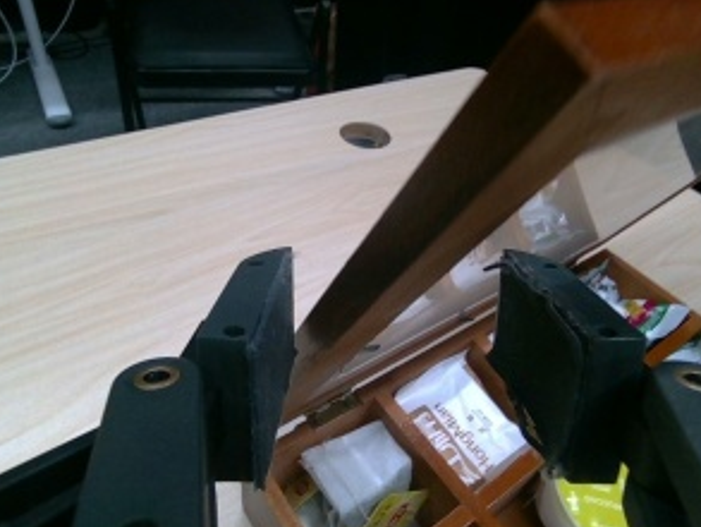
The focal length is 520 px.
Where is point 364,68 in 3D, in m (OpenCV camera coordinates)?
(0.047, -0.637, 1.698)

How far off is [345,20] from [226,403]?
174.7 cm

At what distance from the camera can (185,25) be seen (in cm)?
116.3

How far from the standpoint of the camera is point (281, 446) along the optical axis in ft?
0.682

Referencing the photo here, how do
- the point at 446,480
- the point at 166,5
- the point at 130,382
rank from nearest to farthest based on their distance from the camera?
the point at 130,382
the point at 446,480
the point at 166,5

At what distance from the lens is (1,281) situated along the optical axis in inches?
12.30

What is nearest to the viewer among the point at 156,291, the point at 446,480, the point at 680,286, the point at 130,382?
the point at 130,382

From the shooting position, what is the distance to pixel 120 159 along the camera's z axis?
41.8 cm

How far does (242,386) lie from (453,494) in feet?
0.519

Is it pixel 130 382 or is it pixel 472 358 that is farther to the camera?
pixel 472 358

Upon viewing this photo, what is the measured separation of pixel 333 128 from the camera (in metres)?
0.500

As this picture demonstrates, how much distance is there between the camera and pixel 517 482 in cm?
21.0

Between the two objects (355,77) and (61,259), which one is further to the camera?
(355,77)

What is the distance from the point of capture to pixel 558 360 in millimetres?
79

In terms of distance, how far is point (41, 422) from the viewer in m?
0.253

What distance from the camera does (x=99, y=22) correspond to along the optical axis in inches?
77.44

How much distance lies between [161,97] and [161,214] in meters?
1.169

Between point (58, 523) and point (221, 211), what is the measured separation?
0.339 metres

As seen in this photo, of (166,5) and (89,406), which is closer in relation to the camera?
(89,406)

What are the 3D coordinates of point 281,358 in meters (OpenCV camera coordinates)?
(-0.012, 0.016, 0.090)

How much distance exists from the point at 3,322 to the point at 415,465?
0.241m

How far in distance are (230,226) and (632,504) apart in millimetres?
337

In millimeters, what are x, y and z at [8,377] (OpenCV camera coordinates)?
(-177, 59, 268)
